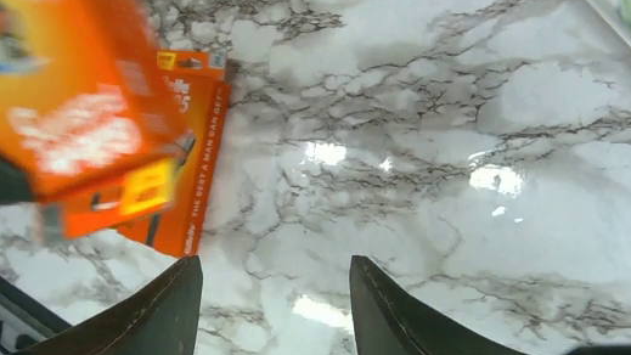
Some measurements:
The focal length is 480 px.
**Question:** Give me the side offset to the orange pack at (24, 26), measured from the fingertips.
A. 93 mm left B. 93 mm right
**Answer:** A

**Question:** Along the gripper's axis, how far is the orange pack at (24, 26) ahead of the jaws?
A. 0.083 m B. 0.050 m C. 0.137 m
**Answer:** A

